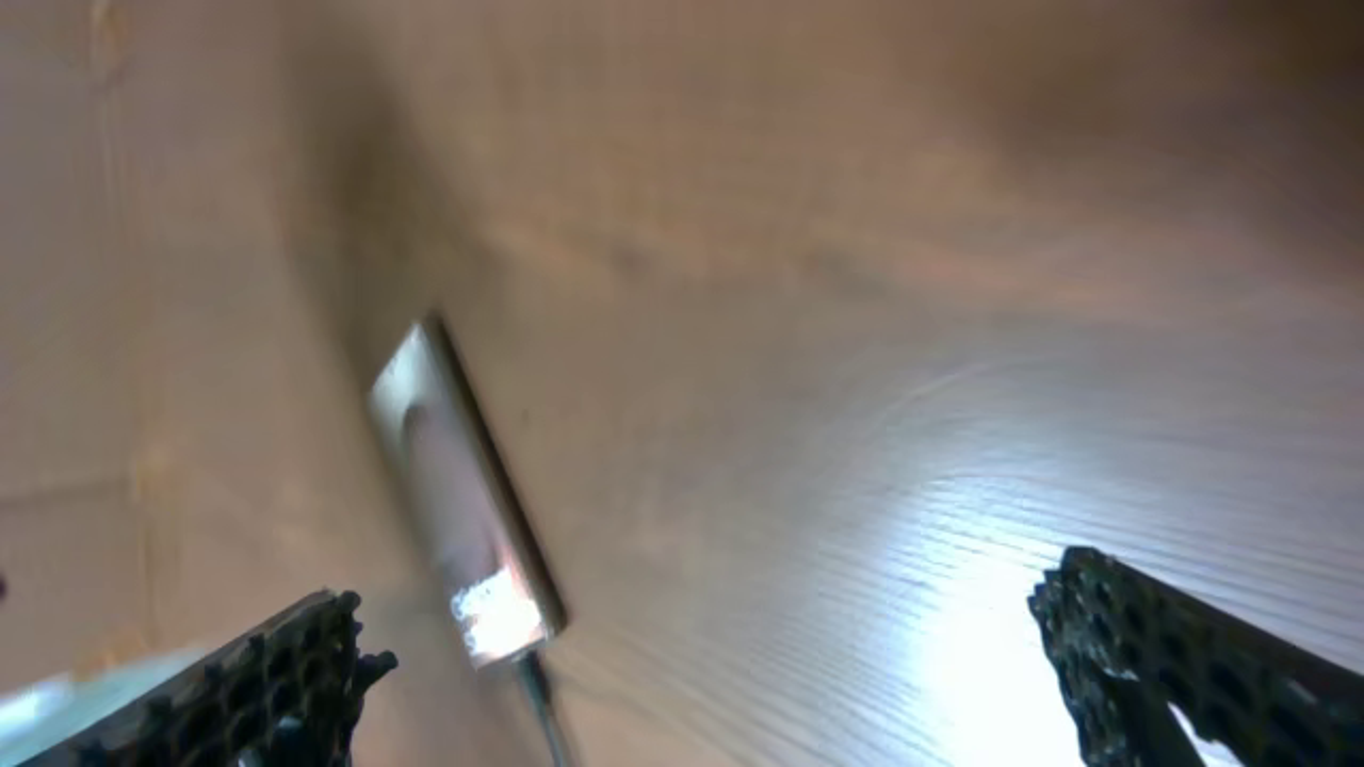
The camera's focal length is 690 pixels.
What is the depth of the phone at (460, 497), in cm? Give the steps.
Real size ≈ 16.2 cm
Endpoints: (398, 347), (525, 652)
Size in pixels = √((525 − 398)² + (652 − 347)²) = 330 px
Depth = focal length × real size ÷ size in pixels = 690 × 16.2 ÷ 330 = 33.9 cm
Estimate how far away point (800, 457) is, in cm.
22.3
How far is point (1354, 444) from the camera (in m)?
0.14
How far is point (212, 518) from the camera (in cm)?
60.7
